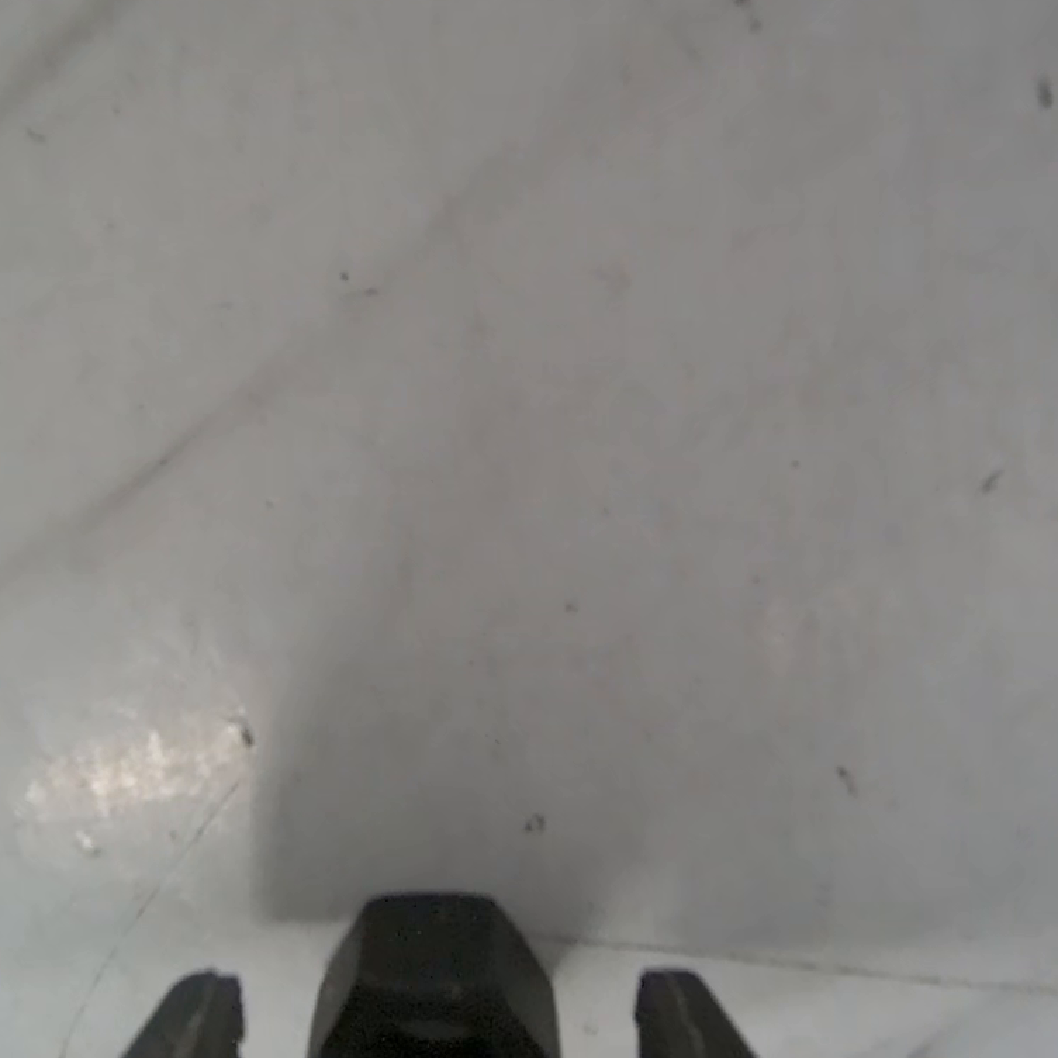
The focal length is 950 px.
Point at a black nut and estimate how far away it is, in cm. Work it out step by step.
Location: (432, 1051)
Edge pixels: (311, 1033), (556, 1033)
Apparent size = 556 - 311 = 245 px
True size ≈ 2.4 cm
Depth = focal length × true size / apparent size = 950 × 2.4 / 245 = 9.3 cm
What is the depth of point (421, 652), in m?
0.097
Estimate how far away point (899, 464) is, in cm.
8.8
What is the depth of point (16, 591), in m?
0.097
